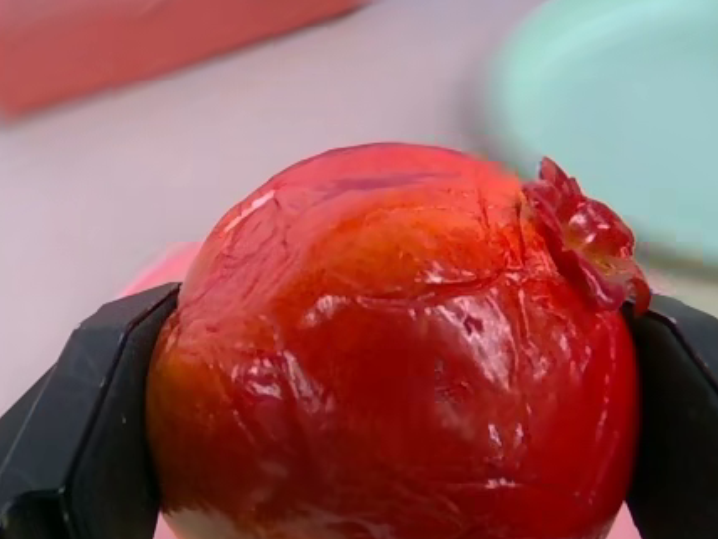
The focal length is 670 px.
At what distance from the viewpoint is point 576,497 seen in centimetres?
7.3

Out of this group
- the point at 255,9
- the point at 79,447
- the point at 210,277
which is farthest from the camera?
the point at 255,9

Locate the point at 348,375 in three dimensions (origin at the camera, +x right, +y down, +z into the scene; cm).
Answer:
(-0.1, 1.1, 7.0)

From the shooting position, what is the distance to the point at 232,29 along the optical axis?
37.3cm

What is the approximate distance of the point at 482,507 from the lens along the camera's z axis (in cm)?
6.9

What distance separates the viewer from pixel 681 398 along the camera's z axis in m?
0.075

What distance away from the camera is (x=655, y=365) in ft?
0.265

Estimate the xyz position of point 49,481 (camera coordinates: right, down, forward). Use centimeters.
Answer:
(-2.8, 1.9, 5.9)

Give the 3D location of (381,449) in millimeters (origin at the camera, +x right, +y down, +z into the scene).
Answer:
(2, 19, 69)

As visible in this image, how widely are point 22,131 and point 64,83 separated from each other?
0.131ft

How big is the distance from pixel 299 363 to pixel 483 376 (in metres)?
0.019

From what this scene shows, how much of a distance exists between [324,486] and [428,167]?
0.139 ft

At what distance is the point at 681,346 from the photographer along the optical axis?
0.252 ft

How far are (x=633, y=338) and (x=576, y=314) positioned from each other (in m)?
0.014

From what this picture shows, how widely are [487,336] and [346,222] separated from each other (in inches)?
0.81

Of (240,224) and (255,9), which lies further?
(255,9)

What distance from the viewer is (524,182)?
88 millimetres

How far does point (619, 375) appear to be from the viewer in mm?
77

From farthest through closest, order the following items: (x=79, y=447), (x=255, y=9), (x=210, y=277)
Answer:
(x=255, y=9), (x=210, y=277), (x=79, y=447)

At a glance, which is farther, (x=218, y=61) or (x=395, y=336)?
(x=218, y=61)

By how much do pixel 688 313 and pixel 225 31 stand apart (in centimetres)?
34.4

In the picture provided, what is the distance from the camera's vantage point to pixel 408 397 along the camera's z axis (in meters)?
0.069

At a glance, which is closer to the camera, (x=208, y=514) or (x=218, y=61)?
(x=208, y=514)
